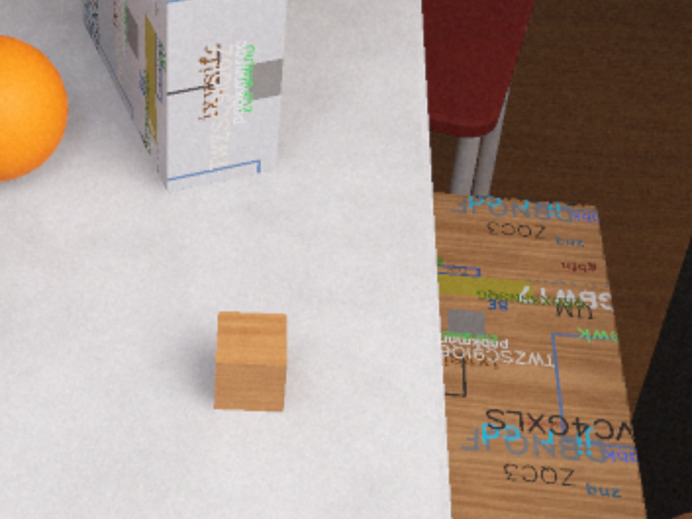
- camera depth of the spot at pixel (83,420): 59 centimetres
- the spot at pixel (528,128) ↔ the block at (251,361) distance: 203 centimetres
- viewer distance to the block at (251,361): 59 centimetres
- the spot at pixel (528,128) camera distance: 256 centimetres
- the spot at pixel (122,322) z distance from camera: 64 centimetres
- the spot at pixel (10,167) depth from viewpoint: 67 centimetres
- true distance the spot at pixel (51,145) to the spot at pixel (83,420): 16 centimetres
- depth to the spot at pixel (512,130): 255 centimetres
